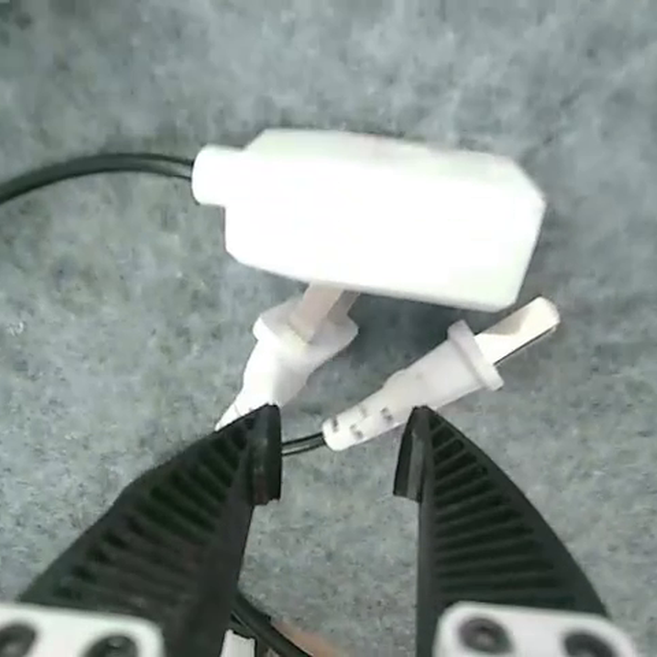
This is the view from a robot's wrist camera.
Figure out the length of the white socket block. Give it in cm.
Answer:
Approximately 5.8 centimeters.
